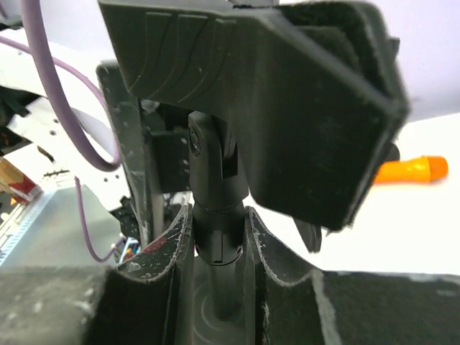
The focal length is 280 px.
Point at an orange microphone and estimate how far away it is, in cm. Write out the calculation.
Location: (425, 169)
Edge pixels: (410, 160), (411, 182)
Apparent size = √((411 − 410)² + (182 − 160)²) = 22 px
Physical size ≈ 4.0 cm
Distance = focal length × physical size / apparent size = 280 × 4.0 / 22 = 50.9 cm
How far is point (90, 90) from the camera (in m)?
0.313
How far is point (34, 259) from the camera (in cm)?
65.0
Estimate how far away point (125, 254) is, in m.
0.585
